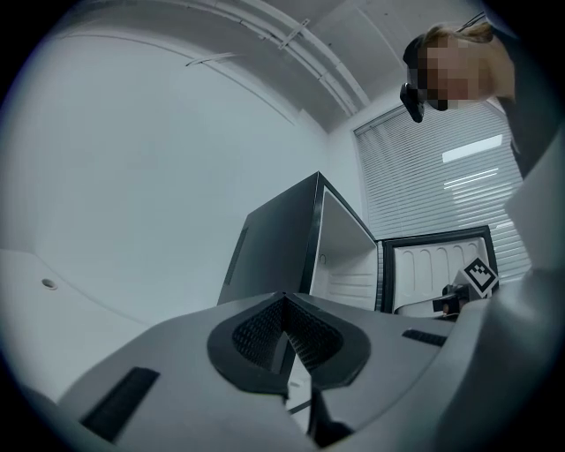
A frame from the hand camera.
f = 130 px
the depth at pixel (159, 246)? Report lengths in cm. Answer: Depth: 32.5 cm.
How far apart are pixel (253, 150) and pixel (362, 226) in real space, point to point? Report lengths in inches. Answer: About 24.2 in.
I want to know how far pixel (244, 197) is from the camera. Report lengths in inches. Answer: It's 21.4 in away.
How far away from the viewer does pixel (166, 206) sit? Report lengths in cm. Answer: Depth: 35.8 cm.
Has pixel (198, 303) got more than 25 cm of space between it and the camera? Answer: yep
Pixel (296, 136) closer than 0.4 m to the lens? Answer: nope
